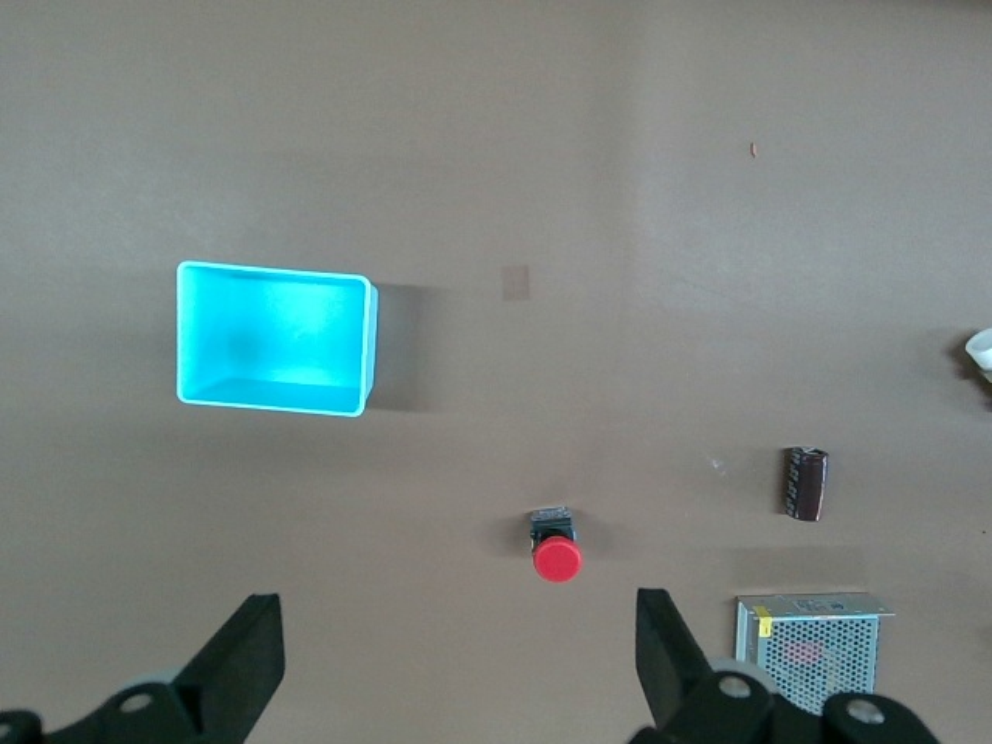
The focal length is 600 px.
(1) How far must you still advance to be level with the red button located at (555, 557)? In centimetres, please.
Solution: 30.8 cm
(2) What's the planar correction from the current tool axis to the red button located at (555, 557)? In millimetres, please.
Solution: 54 mm to the right; 108 mm down
